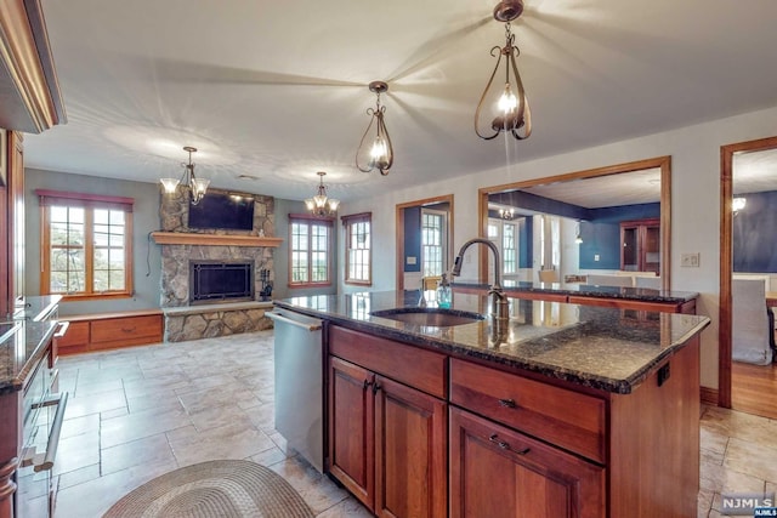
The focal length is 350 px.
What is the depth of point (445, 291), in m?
2.076
